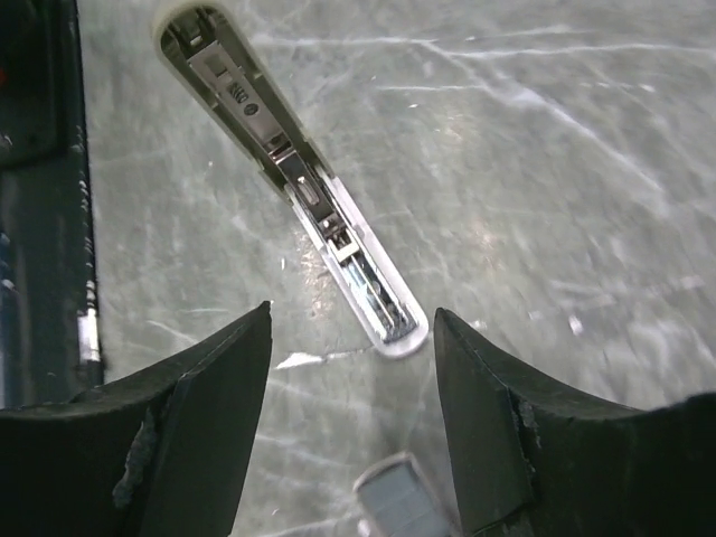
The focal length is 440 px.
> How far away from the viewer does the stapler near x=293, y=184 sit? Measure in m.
The stapler near x=293, y=184 sits about 0.209 metres away.
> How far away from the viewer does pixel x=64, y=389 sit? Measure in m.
Pixel x=64, y=389 sits about 0.250 metres away.
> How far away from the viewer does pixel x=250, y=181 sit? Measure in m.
Pixel x=250, y=181 sits about 0.254 metres away.
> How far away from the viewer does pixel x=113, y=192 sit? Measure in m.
Pixel x=113, y=192 sits about 0.270 metres away.
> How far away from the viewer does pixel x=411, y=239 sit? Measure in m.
Pixel x=411, y=239 sits about 0.232 metres away.
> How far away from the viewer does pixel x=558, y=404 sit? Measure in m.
Pixel x=558, y=404 sits about 0.073 metres away.
